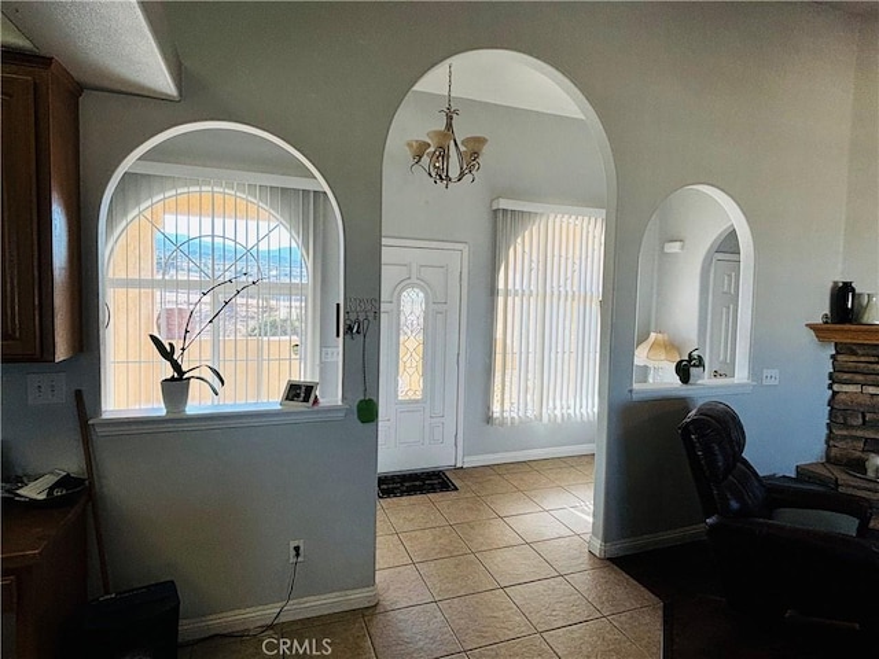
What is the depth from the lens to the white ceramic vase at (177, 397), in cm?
222.7
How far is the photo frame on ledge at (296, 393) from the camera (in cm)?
243.2
